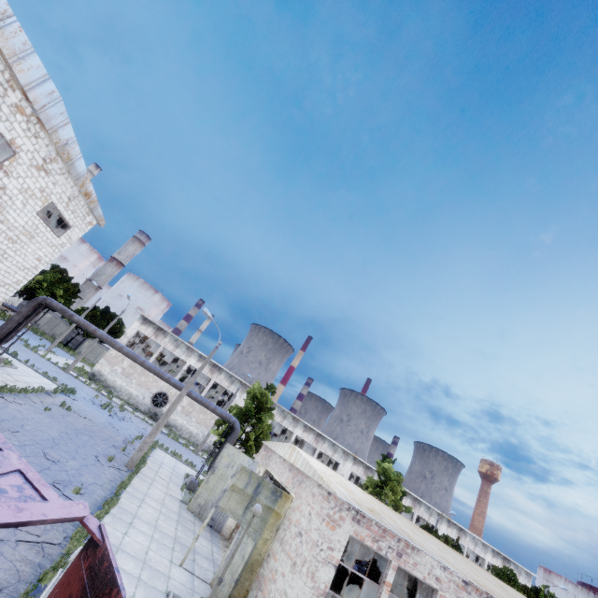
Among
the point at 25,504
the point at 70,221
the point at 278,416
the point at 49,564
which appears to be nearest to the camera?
the point at 25,504

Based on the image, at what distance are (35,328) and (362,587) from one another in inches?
2399

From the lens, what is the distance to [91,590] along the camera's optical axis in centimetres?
363

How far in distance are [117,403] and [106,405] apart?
7114mm

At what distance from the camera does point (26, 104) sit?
488 inches

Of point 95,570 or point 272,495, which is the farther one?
point 272,495

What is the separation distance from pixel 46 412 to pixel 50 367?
16.3m

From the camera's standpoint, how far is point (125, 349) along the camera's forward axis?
2183 centimetres

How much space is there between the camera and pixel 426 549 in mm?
10555

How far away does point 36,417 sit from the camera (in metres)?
16.3

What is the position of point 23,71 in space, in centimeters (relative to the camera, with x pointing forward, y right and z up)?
(1132, -1042, 861)

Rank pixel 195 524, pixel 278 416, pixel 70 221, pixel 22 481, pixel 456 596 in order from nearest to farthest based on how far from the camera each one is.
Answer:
pixel 22 481 → pixel 456 596 → pixel 195 524 → pixel 70 221 → pixel 278 416

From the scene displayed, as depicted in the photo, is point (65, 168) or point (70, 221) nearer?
point (65, 168)

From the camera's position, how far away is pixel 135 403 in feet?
123

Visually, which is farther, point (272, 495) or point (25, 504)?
point (272, 495)

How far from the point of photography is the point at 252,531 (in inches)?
469

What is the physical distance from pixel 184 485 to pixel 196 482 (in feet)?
4.47

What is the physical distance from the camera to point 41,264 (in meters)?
18.8

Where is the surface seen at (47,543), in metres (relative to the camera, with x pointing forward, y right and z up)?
(8.35, -7.03, -6.82)

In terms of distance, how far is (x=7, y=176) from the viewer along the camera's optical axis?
13.6 m

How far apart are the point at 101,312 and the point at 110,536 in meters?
60.8

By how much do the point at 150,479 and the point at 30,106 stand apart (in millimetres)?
19829

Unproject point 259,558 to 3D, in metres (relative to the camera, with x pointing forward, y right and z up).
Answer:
(11.66, -1.55, -10.11)
